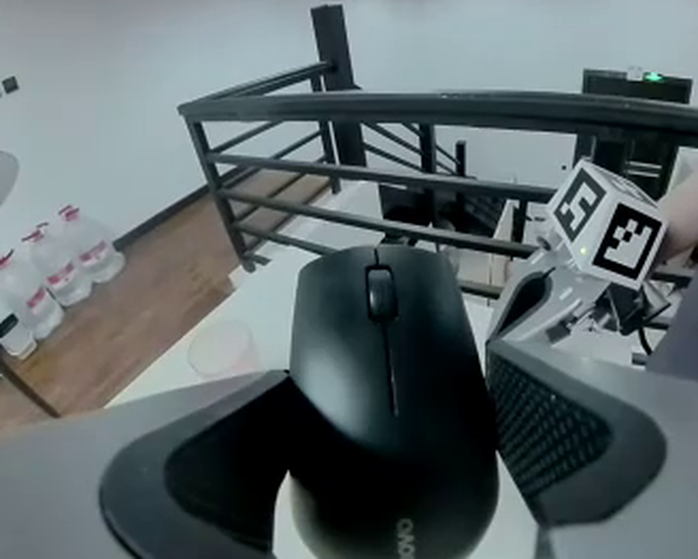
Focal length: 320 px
From where the picture was taken, the computer mouse near (390, 394) is about 0.10 m away.
The camera sees pixel (122, 353) at a depth of 1.59 m.
The distance separating the computer mouse near (390, 394) and pixel (122, 185) is roughly 2.75 m.
A straight line from pixel (145, 207) to pixel (122, 353) would be 1.29 m long.
The depth of pixel (171, 177) is 2.42 m.
Of pixel (122, 185) and pixel (381, 328), the one with the larger depth is pixel (122, 185).
distance from pixel (133, 145) to pixel (381, 328) is roughly 2.75 m
Pixel (105, 222) lies at roughly 2.10 m from the camera.
